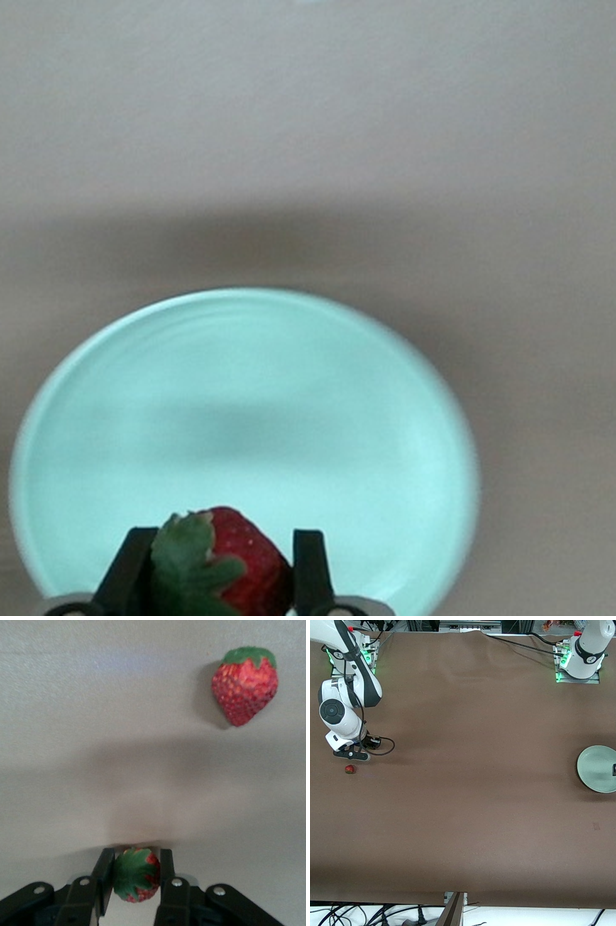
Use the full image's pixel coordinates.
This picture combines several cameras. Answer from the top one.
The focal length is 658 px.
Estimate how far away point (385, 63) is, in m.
0.258
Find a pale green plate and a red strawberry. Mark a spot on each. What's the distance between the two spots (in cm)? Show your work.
Pale green plate: pixel (259, 396), depth ≈ 29.2 cm
Red strawberry: pixel (221, 584), depth ≈ 13.0 cm
Offset in the image plane ≈ 1.9 cm
Depth offset = 29.2 − 13.0 = 16.2 cm
Total distance = √(offset in the image plane² + depth offset²) = √(1.9² + 16.2²) = 16.3 cm
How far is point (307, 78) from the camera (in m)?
0.259
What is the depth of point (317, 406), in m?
0.293
